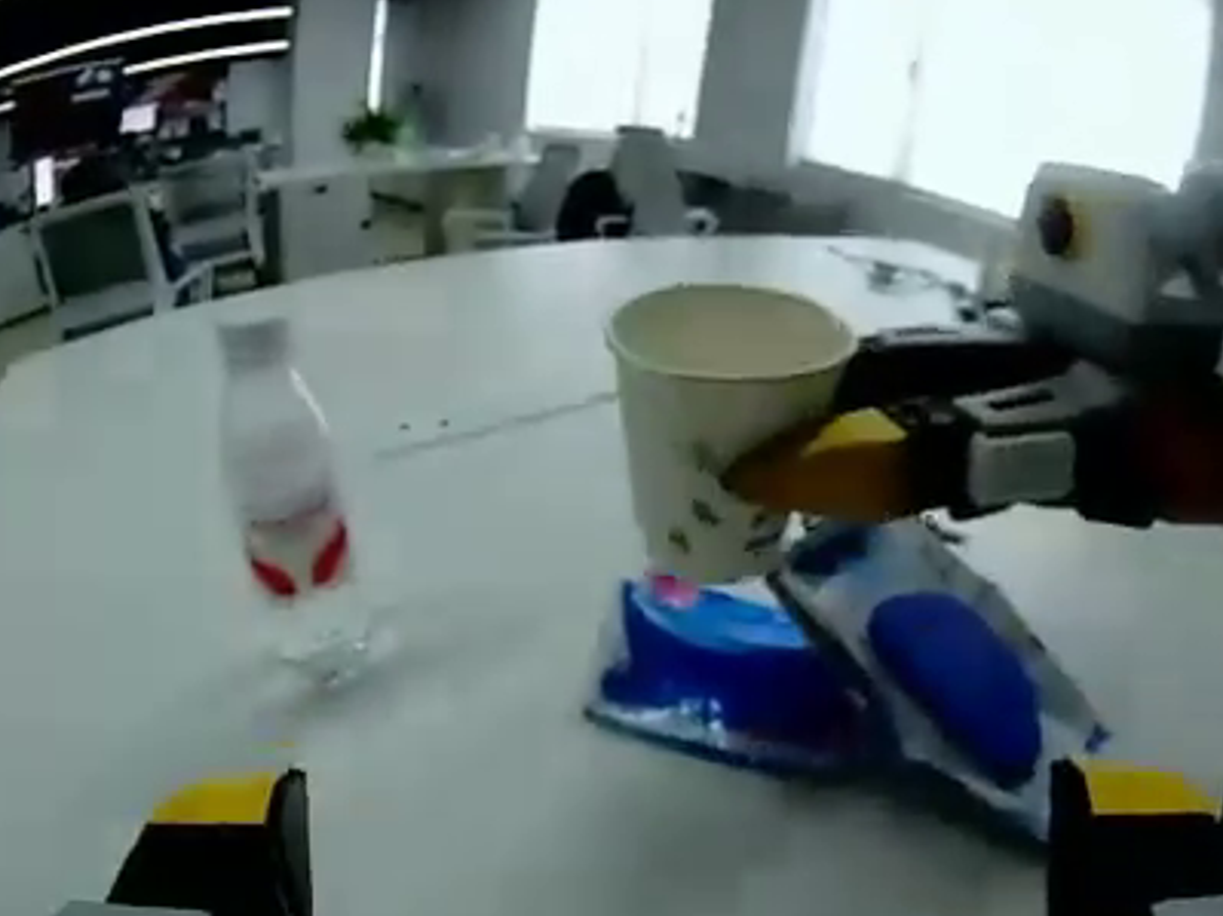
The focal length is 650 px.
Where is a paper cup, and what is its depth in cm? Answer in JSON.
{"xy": [688, 332], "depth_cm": 20.6}
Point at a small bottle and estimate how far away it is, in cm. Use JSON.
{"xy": [277, 461], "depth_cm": 21.1}
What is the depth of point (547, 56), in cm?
363.4
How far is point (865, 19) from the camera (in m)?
2.154
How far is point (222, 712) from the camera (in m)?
0.247
